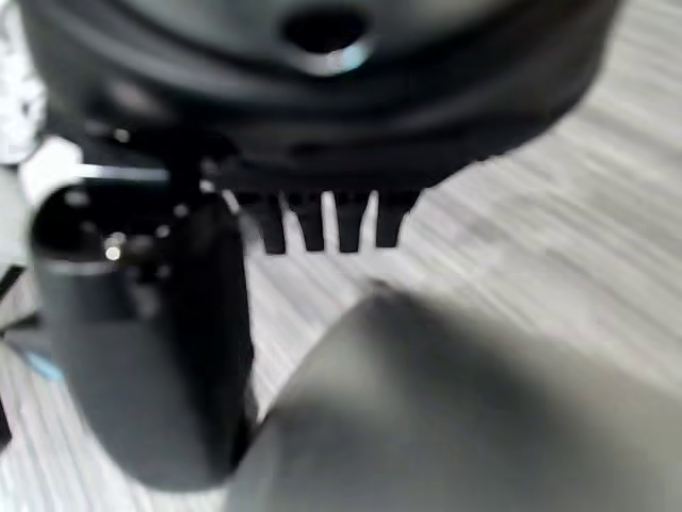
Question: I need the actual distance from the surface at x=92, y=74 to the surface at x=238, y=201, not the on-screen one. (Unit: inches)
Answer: 2 in

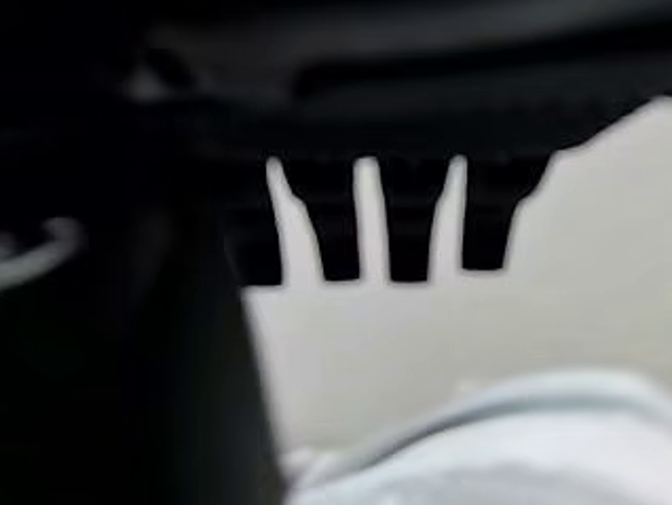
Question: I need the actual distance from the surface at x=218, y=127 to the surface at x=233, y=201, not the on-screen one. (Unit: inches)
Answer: 1 in

